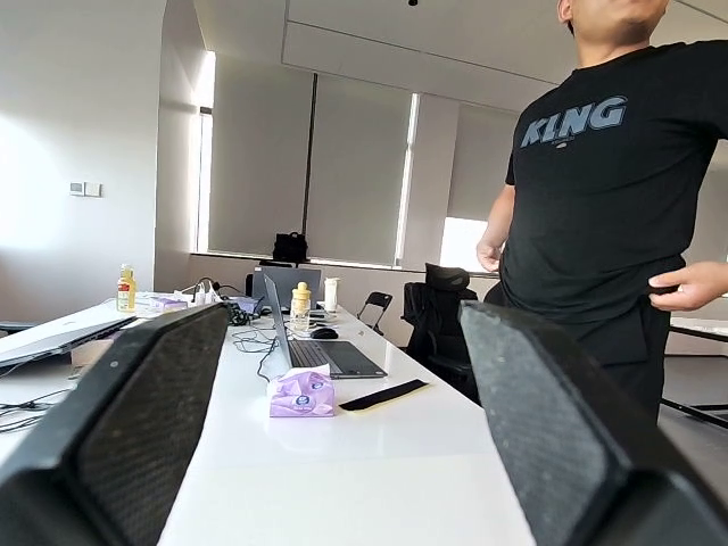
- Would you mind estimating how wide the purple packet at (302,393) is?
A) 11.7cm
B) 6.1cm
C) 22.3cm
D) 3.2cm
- A)
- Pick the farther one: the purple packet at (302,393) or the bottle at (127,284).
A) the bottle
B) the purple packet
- A)
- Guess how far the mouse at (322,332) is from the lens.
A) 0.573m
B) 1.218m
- B)
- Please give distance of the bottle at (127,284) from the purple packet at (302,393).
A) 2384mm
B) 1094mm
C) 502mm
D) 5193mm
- B)
